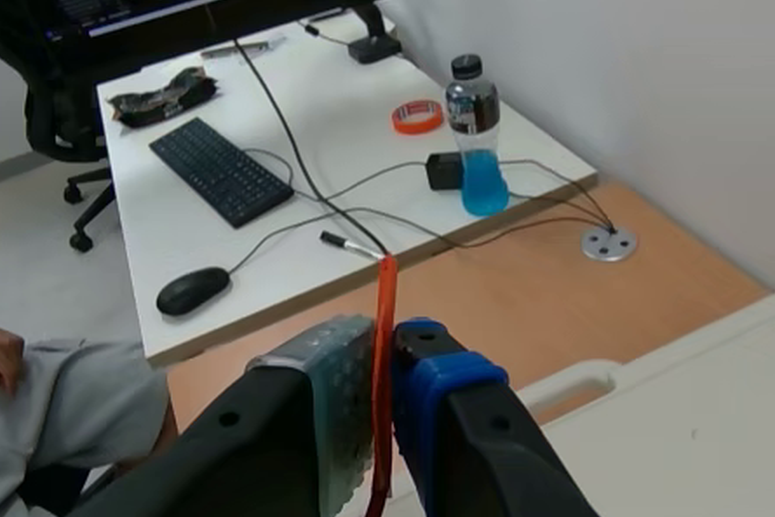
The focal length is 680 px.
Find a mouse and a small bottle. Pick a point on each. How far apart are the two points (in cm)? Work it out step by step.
Mouse: at (190, 291), depth ≈ 94.6 cm
Small bottle: at (472, 94), depth ≈ 87.2 cm
Gap in the image plane ≈ 46.2 cm
Depth gap = 94.6 - 87.2 = 7.4 cm
Total distance = sqrt(gap in the image plane^2 + depth gap^2) = sqrt(46.2^2 + 7.4^2) = 46.8 cm
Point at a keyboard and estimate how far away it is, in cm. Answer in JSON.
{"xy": [234, 183], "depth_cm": 116.1}
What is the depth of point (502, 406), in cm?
9.6
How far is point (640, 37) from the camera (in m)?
0.840
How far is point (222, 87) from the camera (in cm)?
149.5
